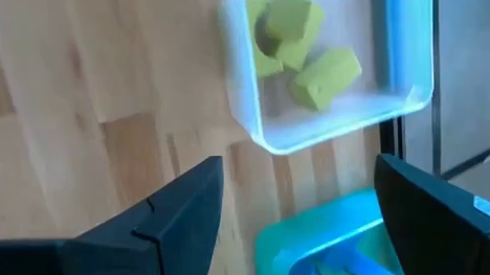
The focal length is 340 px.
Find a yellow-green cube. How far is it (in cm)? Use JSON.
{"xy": [330, 73], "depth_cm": 30.5}
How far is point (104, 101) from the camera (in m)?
0.241
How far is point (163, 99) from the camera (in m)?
0.263
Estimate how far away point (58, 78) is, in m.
0.225
